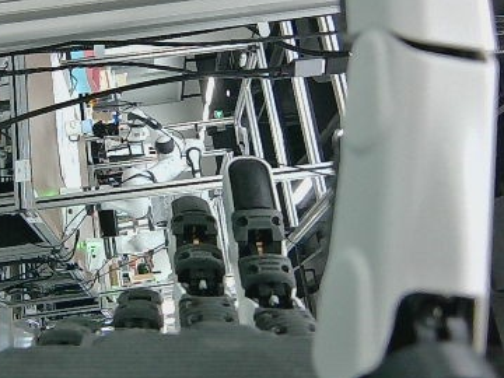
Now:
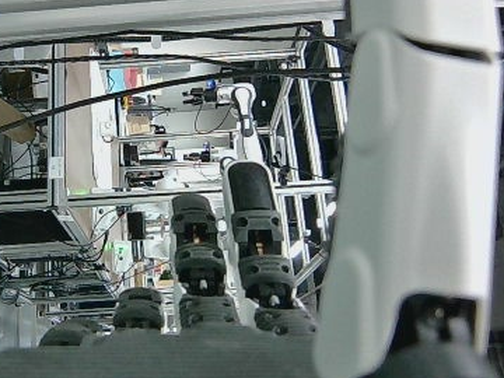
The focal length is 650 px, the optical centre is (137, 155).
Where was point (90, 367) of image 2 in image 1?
on the gripper
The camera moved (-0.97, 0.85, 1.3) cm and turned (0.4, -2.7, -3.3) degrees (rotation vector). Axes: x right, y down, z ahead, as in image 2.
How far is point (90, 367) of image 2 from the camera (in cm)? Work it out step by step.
Same point in image 1: it moves with the camera, so can't triangulate
Estimated depth ≈ 9.4 cm
